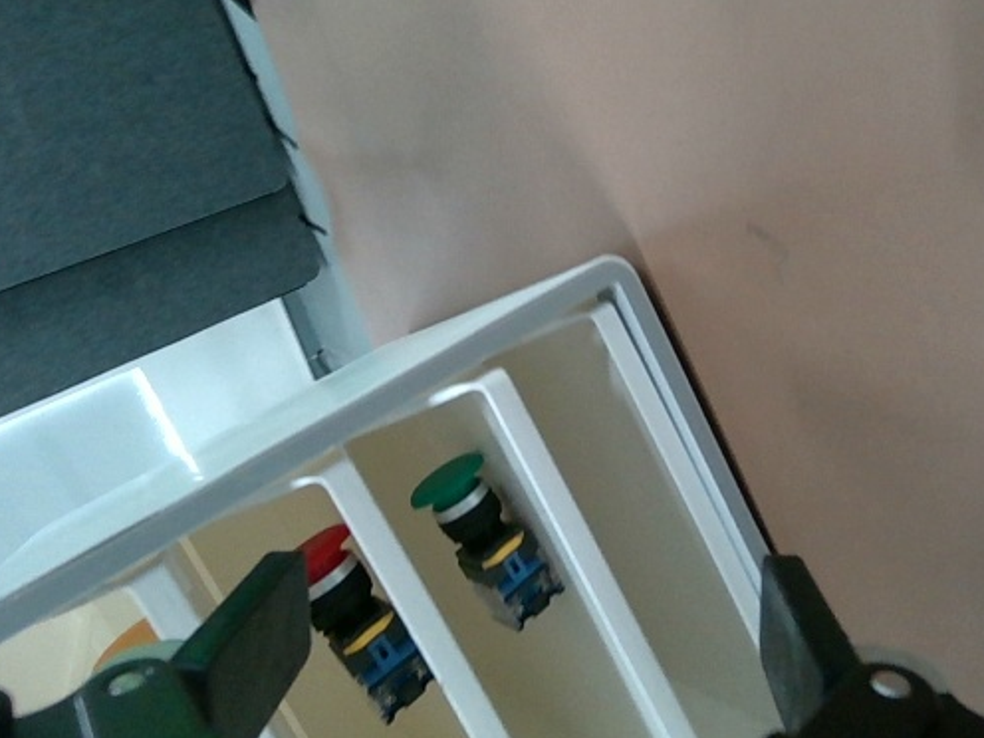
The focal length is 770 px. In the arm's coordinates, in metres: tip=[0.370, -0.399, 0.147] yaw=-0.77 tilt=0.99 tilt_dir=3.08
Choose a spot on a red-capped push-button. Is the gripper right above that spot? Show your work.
Red-capped push-button: pixel (328, 560)
Where the gripper would land: (917, 299)
Gap right in the image: about -0.134 m
Gap up in the image: about -0.125 m
Image right, in the arm's axes = (cos(yaw), sin(yaw)) = (cos(-0.77), sin(-0.77)) = (0.718, -0.696)
Image up, in the arm's axes = (-sin(yaw), cos(yaw)) = (0.696, 0.718)
Move = gap right * image right + gap up * image up = -0.134 * (0.718, -0.696) + (-0.125) * (0.696, 0.718) = (-0.183, 0.004) m
Target = tip + move = (0.370, -0.399) + (-0.183, 0.004) = (0.187, -0.395) m
Distance to move = sqrt((-0.183)^2 + 0.004^2) = 0.183 m
Lined up (within 0.02 m)? 0.183 >= 0.02, so no
